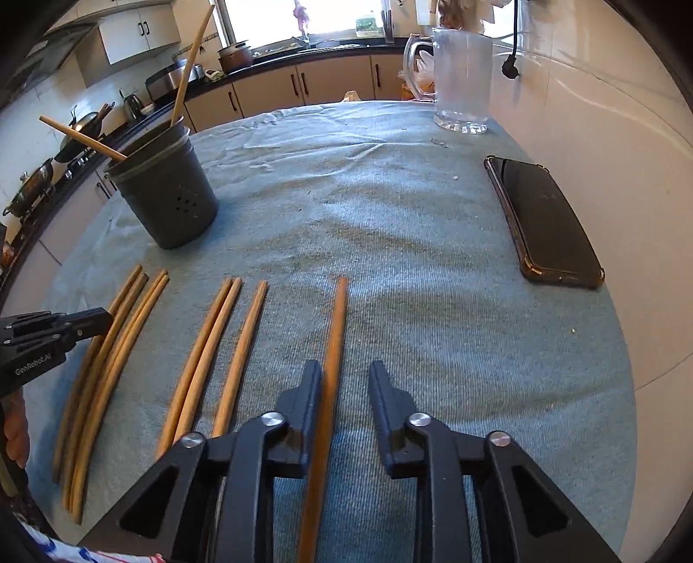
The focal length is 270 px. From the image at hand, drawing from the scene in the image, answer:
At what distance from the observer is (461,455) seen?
2.54 inches

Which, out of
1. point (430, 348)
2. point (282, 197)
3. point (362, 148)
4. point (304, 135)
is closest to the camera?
point (430, 348)

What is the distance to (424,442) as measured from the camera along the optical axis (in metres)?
0.07

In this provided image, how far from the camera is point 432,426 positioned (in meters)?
0.07

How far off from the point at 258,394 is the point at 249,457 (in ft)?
0.23

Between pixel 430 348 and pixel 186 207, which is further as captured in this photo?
pixel 186 207

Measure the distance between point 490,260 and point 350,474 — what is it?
0.15 m

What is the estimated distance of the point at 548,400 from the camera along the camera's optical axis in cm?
10.1

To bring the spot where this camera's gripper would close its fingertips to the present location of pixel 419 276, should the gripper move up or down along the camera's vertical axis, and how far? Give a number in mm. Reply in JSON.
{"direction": "up", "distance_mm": 50}

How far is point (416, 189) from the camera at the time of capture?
20.4 centimetres

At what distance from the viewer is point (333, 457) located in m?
0.10

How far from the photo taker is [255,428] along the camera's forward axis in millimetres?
73

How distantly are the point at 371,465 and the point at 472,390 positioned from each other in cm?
6.0

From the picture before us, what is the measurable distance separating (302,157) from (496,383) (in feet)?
0.90

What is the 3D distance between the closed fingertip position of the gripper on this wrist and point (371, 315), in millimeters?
35

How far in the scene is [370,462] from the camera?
103mm

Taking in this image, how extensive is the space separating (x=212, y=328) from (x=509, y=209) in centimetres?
23.3

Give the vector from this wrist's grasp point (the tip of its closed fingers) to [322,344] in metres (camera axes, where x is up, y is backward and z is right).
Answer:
(0.012, -0.010, -0.012)

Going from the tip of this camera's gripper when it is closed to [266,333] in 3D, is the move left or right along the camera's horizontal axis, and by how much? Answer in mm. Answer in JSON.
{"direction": "left", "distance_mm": 44}

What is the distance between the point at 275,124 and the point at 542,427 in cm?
47.9

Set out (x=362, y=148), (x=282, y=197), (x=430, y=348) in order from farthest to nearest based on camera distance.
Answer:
1. (x=362, y=148)
2. (x=282, y=197)
3. (x=430, y=348)

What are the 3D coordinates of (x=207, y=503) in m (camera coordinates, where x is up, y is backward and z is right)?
(-0.059, -0.052, -0.039)

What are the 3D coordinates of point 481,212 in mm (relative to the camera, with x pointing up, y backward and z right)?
(68, -182, 110)

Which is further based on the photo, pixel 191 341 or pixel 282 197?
pixel 282 197

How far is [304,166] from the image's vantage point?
0.25 m

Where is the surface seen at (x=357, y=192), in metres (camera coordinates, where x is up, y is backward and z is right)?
(0.090, -0.210, 0.013)

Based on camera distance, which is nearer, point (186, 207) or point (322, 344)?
point (322, 344)
